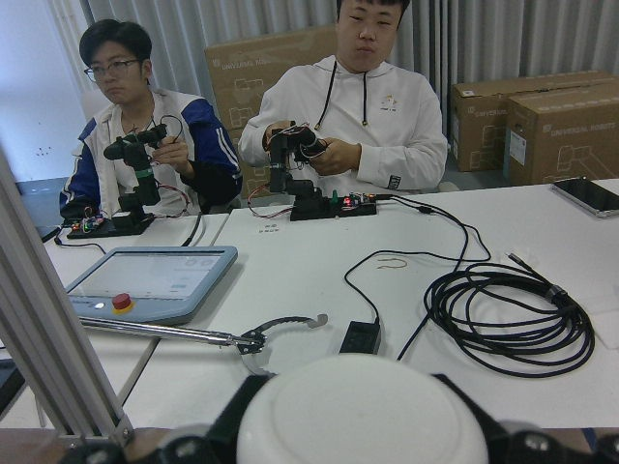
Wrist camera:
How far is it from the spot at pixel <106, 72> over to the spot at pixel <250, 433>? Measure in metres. About 1.361 m
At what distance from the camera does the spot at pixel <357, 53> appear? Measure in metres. About 1.258 m
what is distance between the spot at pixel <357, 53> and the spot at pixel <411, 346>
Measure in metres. About 0.908 m
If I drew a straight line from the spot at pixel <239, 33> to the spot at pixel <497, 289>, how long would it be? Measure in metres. About 2.643 m
